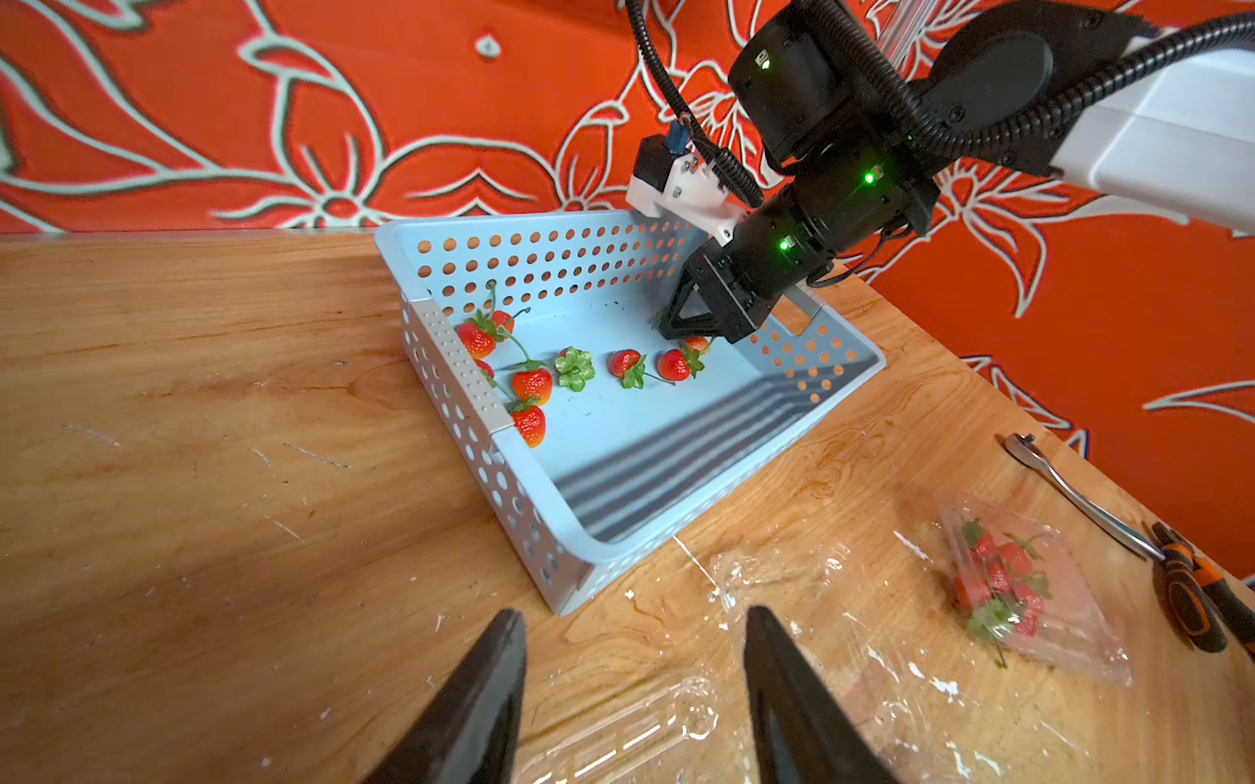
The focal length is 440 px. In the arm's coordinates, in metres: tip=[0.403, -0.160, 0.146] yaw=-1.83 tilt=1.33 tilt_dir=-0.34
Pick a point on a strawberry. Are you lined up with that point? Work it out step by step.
Strawberry: pixel (1013, 553)
Spot straight below the gripper: (538, 759)
Offset right in the picture ≈ 0.301 m
Offset up in the picture ≈ 0.111 m
Picture right, in the arm's axes = (cos(yaw), sin(yaw)) = (cos(-1.83), sin(-1.83)) = (-0.256, -0.967)
Picture up, in the arm's axes = (-sin(yaw), cos(yaw)) = (0.967, -0.256)
Move = offset right * picture right + offset up * picture up = 0.301 * (-0.256, -0.967) + 0.111 * (0.967, -0.256) = (0.030, -0.319) m
New position = tip + move = (0.403, -0.160) + (0.030, -0.319) = (0.433, -0.479) m
Distance to move = sqrt(0.030^2 + (-0.319)^2) = 0.320 m
Lined up (within 0.02 m)? 0.320 >= 0.02, so no
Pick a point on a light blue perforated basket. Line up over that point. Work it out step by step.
Light blue perforated basket: pixel (638, 458)
Spot straight below the gripper: (538, 759)
Offset right in the picture ≈ 0.042 m
Offset up in the picture ≈ 0.148 m
Picture right, in the arm's axes = (cos(yaw), sin(yaw)) = (cos(-1.83), sin(-1.83)) = (-0.256, -0.967)
Picture up, in the arm's axes = (-sin(yaw), cos(yaw)) = (0.967, -0.256)
Move = offset right * picture right + offset up * picture up = 0.042 * (-0.256, -0.967) + 0.148 * (0.967, -0.256) = (0.132, -0.079) m
New position = tip + move = (0.403, -0.160) + (0.132, -0.079) = (0.535, -0.239) m
Distance to move = sqrt(0.132^2 + (-0.079)^2) = 0.154 m
Lined up before moving (within 0.02 m)? 0.154 >= 0.02, so no
